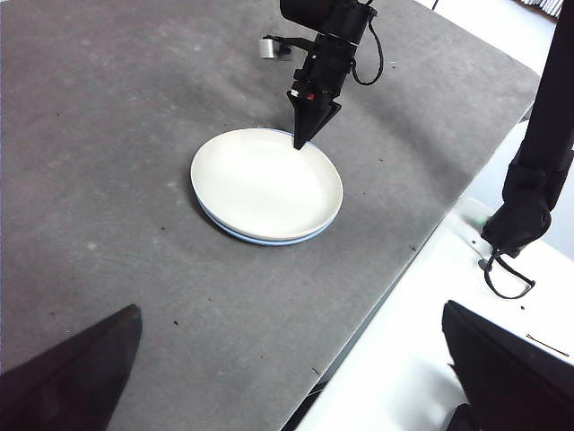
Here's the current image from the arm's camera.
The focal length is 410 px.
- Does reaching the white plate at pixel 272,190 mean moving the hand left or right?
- Left
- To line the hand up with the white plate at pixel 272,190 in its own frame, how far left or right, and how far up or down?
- Left by 3.1 centimeters, down by 9.1 centimeters
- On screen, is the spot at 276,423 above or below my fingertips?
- Below
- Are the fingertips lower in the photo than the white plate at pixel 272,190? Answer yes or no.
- Yes
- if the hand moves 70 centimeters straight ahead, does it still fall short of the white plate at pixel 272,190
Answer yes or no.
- No
